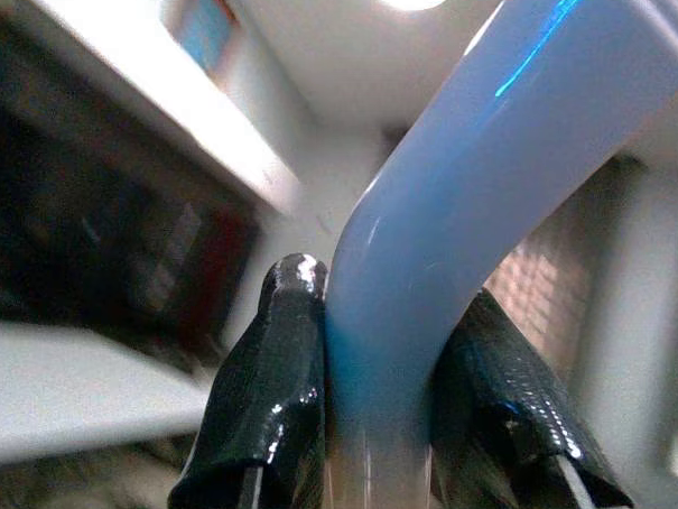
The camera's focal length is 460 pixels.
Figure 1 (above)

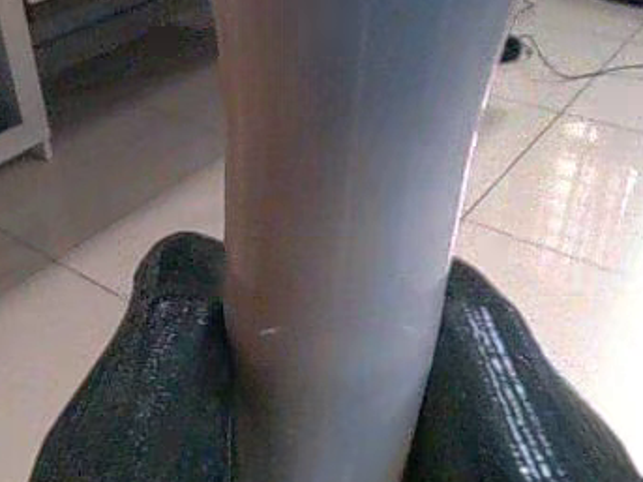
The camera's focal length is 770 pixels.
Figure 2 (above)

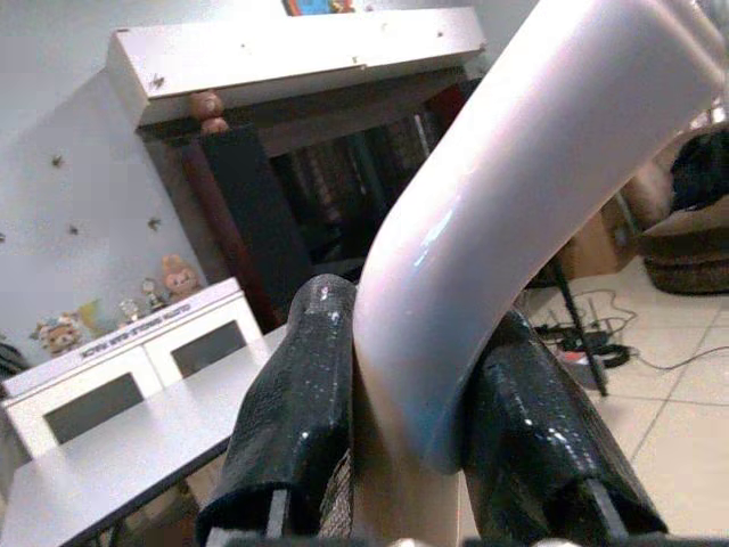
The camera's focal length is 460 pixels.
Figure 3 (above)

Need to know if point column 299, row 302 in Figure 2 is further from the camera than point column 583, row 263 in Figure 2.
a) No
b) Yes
a

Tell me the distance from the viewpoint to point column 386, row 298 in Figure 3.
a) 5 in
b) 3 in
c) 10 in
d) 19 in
b

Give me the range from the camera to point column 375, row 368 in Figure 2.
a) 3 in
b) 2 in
a

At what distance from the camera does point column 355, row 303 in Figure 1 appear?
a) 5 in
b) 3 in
b

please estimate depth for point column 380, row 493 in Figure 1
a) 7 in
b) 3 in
b

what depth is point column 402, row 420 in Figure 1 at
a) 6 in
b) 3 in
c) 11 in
b

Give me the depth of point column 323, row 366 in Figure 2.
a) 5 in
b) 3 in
b

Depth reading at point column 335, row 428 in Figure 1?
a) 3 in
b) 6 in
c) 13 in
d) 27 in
a

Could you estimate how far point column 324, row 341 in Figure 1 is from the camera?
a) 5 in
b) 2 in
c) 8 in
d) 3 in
d

